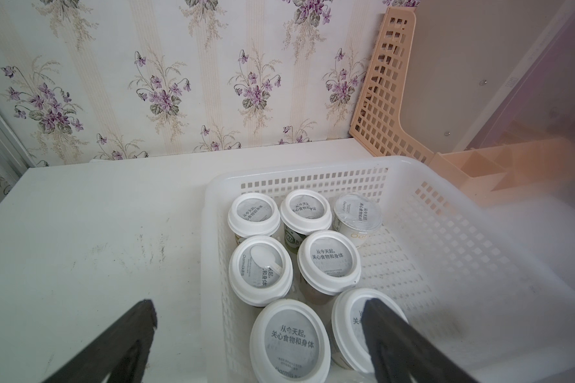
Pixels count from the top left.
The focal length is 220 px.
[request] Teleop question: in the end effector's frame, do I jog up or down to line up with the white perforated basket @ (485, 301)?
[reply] It's down.
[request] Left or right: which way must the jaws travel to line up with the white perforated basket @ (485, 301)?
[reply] My answer: right.
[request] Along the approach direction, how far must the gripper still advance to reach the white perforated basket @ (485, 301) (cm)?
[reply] 11.5 cm in the pointing direction.
